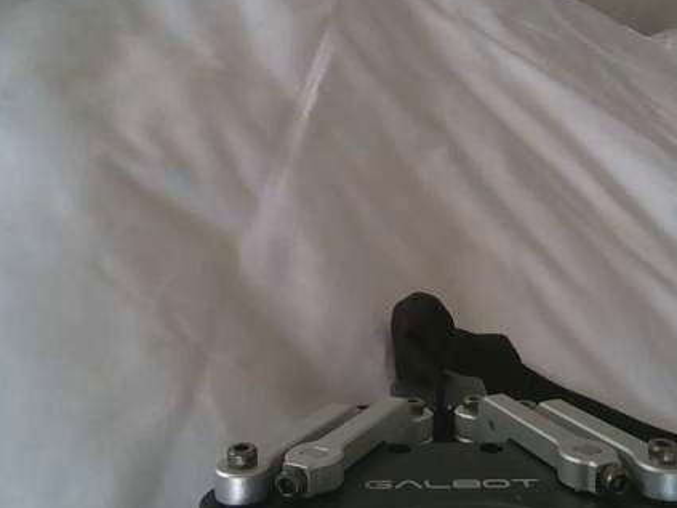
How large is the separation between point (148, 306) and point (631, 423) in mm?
205

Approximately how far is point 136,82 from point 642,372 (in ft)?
0.934

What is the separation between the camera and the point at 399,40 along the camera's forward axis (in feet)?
1.685

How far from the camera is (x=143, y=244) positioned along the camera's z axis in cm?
23.3

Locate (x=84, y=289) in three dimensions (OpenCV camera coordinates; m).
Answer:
(-0.081, 0.011, 0.211)

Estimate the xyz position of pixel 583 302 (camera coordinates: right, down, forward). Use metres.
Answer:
(0.129, 0.025, 0.322)

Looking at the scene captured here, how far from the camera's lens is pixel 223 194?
270 millimetres

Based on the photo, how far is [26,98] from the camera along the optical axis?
0.275 meters

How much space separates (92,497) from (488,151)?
0.330m

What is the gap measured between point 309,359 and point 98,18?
248mm

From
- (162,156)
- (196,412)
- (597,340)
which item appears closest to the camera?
(196,412)

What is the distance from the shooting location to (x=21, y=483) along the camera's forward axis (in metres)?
0.163

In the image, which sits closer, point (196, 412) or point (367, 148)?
point (196, 412)

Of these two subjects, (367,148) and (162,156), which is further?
(367,148)

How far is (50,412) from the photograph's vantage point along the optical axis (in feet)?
0.582

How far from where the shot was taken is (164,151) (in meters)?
0.277

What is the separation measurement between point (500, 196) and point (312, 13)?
21.1 cm

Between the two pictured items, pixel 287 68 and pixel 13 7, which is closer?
pixel 13 7

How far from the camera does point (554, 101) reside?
1.770 feet

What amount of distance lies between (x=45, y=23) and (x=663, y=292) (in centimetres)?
36.8

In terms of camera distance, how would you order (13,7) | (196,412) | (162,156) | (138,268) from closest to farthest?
(196,412) < (138,268) < (162,156) < (13,7)

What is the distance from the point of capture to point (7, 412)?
0.174 m

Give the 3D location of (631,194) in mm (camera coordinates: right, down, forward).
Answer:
(225, -45, 464)
